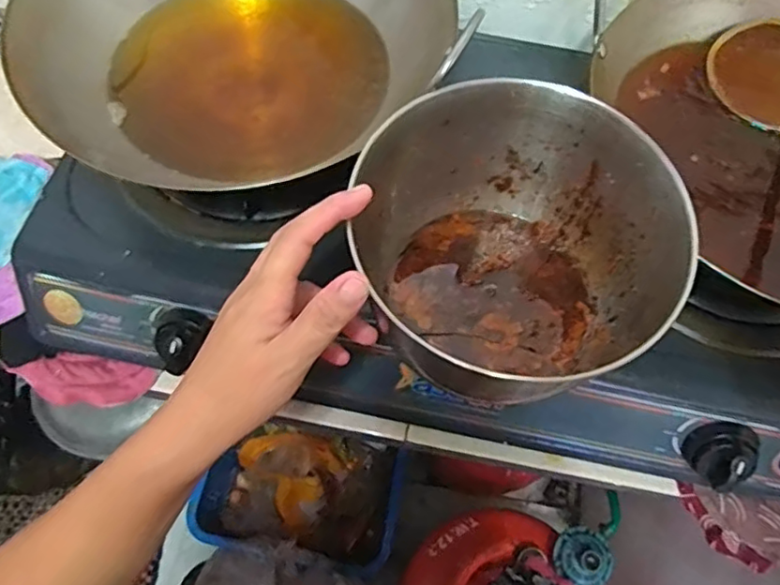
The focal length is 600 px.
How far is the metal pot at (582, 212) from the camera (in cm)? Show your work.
Edge pixels: (346, 239), (698, 239)
Physical size: about 22.8 cm
Size in pixels = 698 - 346 = 352 px
Depth = focal length * physical size / size in pixels = 600 * 22.8 / 352 = 38.9 cm
